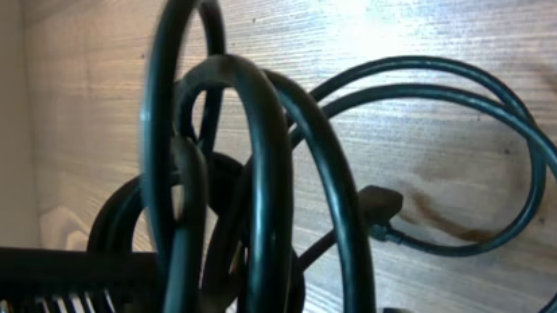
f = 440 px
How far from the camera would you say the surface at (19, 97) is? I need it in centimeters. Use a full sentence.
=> The distance from the camera to the surface at (19, 97) is 69.7 cm.
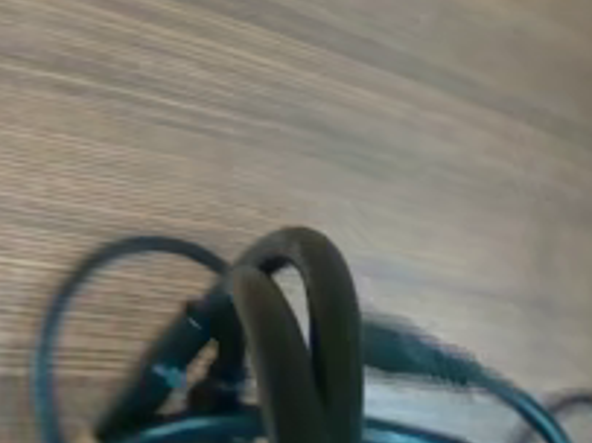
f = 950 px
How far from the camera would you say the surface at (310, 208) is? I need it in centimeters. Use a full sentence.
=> The distance from the camera to the surface at (310, 208) is 41.3 cm.
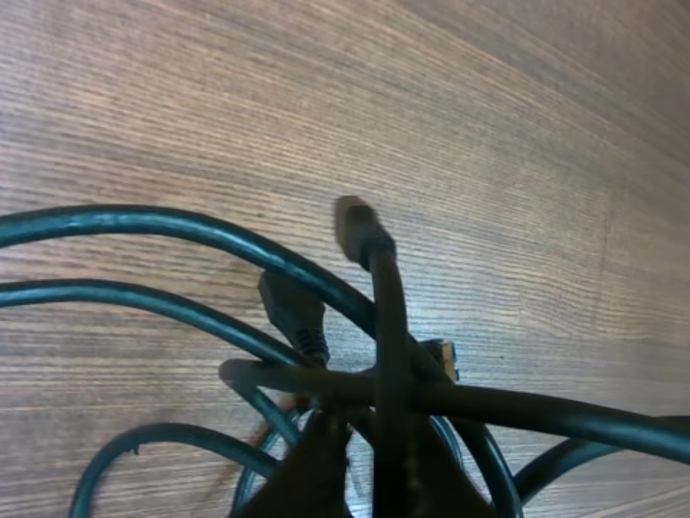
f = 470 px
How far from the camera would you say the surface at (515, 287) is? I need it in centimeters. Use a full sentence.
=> The distance from the camera to the surface at (515, 287) is 26.1 cm.
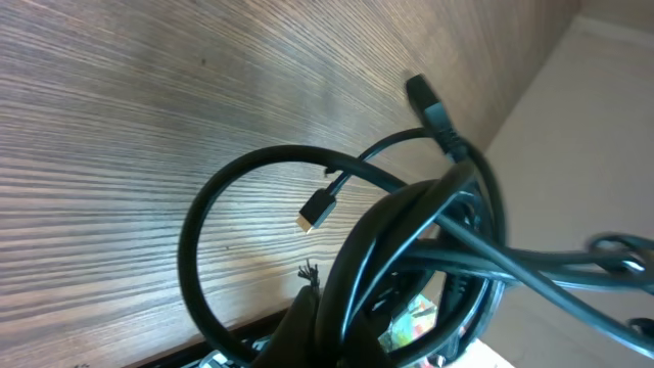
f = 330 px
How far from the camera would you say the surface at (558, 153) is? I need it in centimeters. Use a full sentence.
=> The distance from the camera to the surface at (558, 153) is 76.9 cm.
